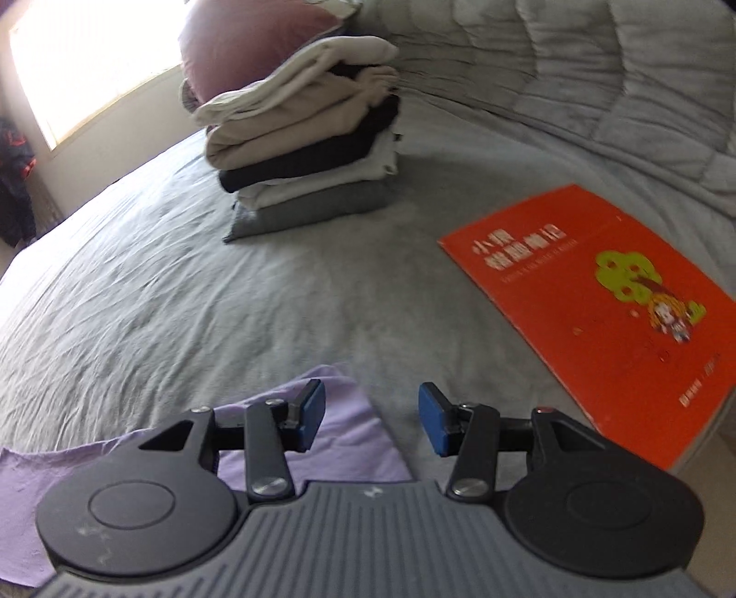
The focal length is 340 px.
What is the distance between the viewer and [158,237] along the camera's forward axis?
0.493m

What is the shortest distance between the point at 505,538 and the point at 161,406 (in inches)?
10.89

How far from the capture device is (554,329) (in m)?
0.193

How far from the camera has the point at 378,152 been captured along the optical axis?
32.4cm

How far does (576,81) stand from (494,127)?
143 millimetres

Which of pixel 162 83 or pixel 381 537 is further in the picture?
pixel 162 83

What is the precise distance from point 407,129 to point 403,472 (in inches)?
19.21

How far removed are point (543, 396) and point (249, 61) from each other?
828 mm

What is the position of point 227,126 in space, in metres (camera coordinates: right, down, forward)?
(-0.149, -0.186, 0.299)

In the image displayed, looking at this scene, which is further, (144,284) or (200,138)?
(200,138)

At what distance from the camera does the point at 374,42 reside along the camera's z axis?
0.905 ft

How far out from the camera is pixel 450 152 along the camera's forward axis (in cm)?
39.9

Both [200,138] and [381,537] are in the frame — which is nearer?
[381,537]

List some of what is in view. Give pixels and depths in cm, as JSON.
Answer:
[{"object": "bed", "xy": [230, 299], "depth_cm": 30.8}, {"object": "orange booklet", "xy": [594, 313], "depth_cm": 18.9}]

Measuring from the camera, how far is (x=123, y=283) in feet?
1.383

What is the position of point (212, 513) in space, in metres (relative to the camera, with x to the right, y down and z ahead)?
(-0.027, 0.036, 0.046)

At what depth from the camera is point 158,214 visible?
1.912 ft

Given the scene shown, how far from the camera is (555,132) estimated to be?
1.100 ft
